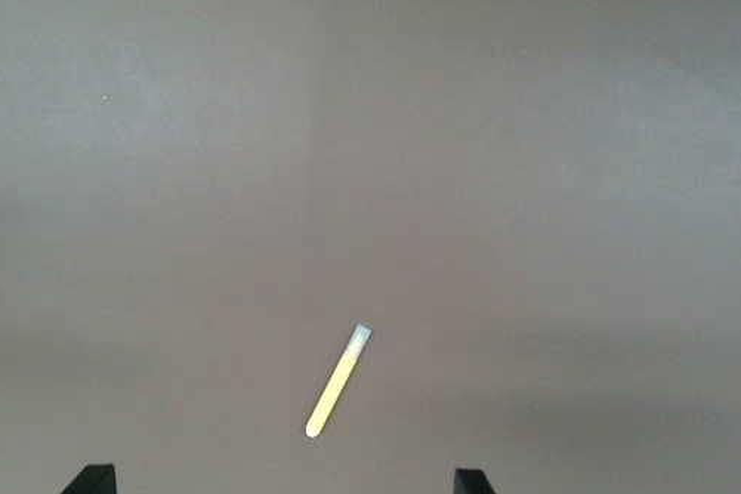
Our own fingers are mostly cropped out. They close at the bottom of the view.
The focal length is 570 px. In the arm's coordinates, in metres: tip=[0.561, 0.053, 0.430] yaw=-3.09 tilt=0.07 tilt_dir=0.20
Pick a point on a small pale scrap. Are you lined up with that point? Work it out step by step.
Small pale scrap: pixel (346, 363)
Spot straight below the gripper: (343, 277)
Error right in the image ≈ 0.002 m
Error up in the image ≈ -0.090 m
Image right, in the arm's axes = (cos(yaw), sin(yaw)) = (cos(-3.09), sin(-3.09)) = (-0.999, -0.052)
Image up, in the arm's axes = (-sin(yaw), cos(yaw)) = (0.052, -0.999)
Move = error right * image right + error up * image up = 0.002 * (-0.999, -0.052) + (-0.090) * (0.052, -0.999) = (-0.007, 0.090) m
New position = tip + move = (0.561, 0.053) + (-0.007, 0.090) = (0.554, 0.143) m
Distance to move = sqrt((-0.007)^2 + 0.090^2) = 0.090 m
Lined up (within 0.02 m)? 0.090 >= 0.02, so no
